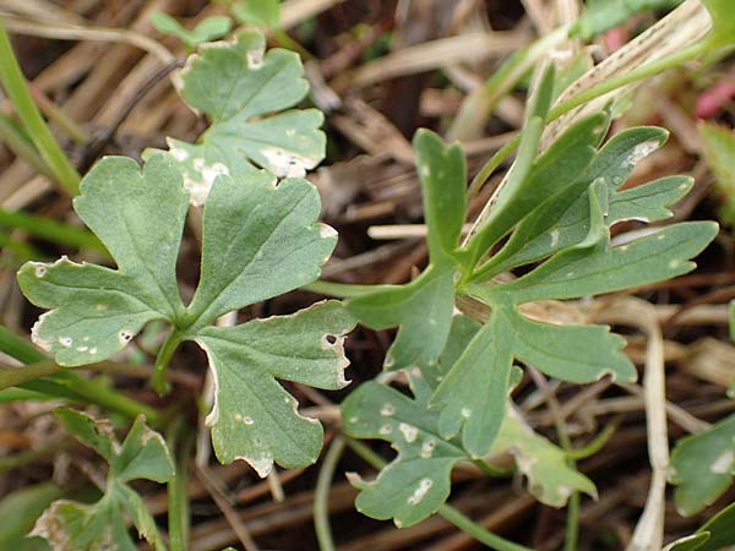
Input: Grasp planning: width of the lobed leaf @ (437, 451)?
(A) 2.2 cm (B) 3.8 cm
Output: A
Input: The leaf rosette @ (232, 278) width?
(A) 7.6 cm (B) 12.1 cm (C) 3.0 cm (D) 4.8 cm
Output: C
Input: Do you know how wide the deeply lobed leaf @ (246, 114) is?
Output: 2.0 cm
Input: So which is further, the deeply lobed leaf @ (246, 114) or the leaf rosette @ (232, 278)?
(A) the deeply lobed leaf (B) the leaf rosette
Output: A
